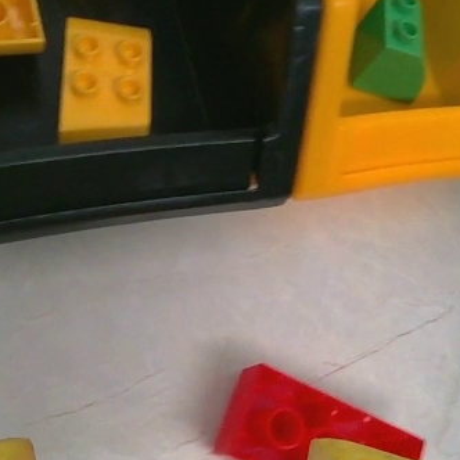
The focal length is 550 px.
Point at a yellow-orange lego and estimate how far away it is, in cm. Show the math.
Position in the image: (107, 68)
Edges: (63, 80), (150, 83)
Apparent span = sqrt((150 - 63)^2 + (83 - 80)^2) = 87 px
True span ≈ 3.2 cm
Distance from the camera = focal length * true span / apparent span = 550 * 3.2 / 87 = 20.2 cm
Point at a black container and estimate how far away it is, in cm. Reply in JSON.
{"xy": [226, 0], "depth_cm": 19.4}
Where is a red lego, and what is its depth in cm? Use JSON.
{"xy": [276, 414], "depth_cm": 17.6}
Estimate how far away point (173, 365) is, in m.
0.20
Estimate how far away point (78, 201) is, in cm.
16.8
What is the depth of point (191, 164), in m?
0.17
